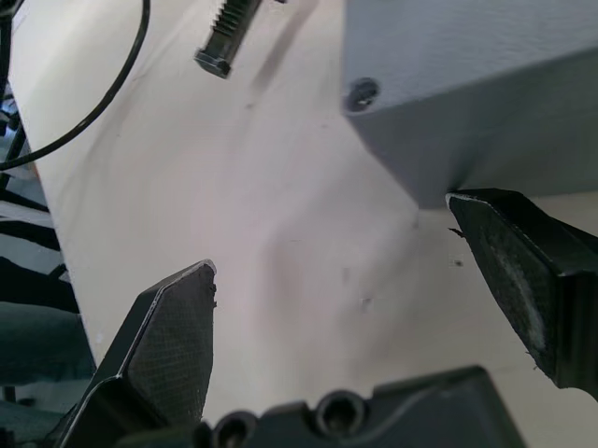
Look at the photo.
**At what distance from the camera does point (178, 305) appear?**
8.5cm

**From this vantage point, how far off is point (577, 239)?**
6.5cm

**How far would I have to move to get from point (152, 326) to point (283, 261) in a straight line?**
6.7cm

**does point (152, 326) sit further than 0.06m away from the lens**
yes

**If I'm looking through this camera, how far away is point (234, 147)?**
17.1cm

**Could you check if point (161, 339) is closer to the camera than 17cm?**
yes

